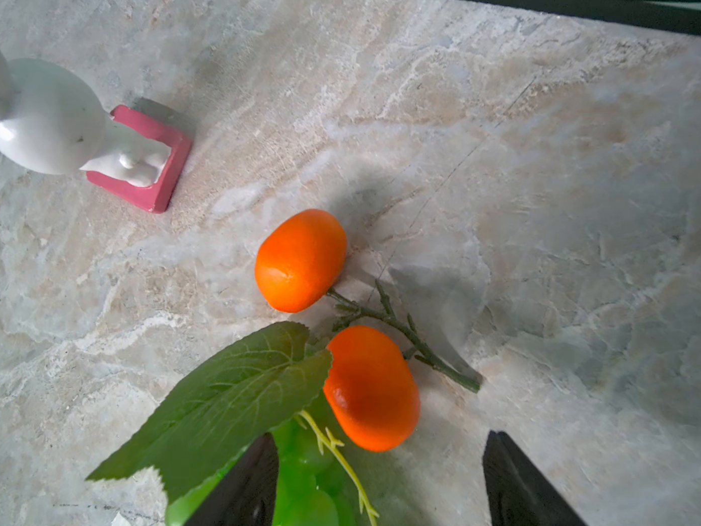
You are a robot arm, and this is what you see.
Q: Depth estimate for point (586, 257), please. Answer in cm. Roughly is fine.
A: ~12 cm
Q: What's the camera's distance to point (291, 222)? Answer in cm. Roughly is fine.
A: ~14 cm
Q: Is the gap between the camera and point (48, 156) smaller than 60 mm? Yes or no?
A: No
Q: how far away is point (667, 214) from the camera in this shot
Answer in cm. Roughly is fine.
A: ~11 cm
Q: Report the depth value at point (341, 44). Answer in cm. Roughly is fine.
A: ~18 cm
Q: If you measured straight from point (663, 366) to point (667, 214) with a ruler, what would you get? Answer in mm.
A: ~51 mm
